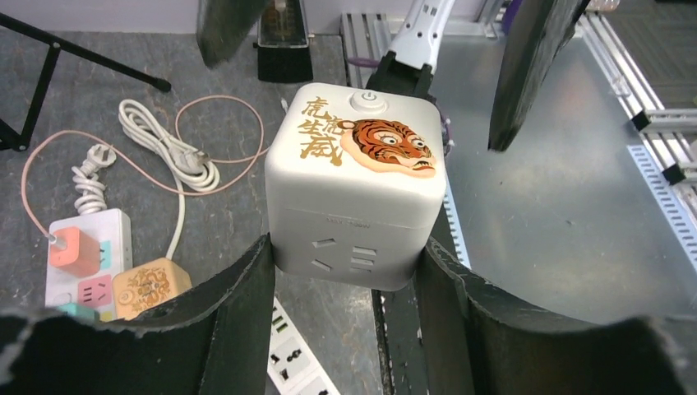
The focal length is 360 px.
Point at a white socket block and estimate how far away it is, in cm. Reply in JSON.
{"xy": [357, 176], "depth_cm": 10.5}
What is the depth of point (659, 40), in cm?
225.3
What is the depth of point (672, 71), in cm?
211.4
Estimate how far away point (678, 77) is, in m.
2.085
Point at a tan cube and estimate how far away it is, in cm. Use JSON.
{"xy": [155, 281], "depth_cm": 34.2}
